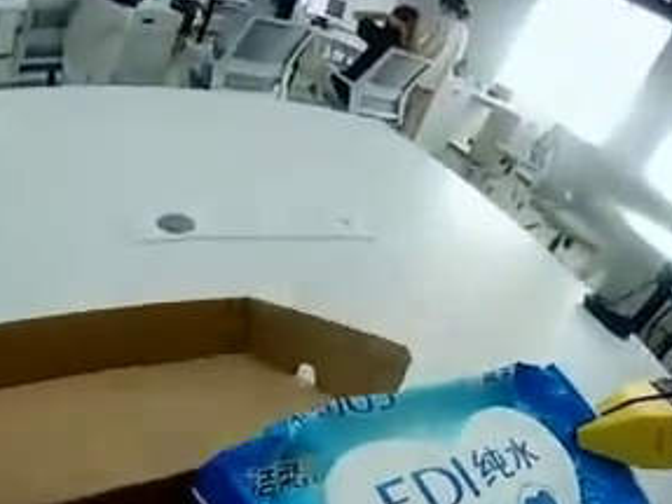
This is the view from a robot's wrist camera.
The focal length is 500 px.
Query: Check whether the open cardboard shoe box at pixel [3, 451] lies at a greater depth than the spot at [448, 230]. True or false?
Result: false
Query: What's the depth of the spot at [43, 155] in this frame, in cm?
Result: approximately 55.8 centimeters
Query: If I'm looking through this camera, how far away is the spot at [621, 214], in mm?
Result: approximately 2033 millimeters
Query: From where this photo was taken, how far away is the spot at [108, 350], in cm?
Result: approximately 28.9 centimeters
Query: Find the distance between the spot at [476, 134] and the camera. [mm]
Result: approximately 4393 millimeters
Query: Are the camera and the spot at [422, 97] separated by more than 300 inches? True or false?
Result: false
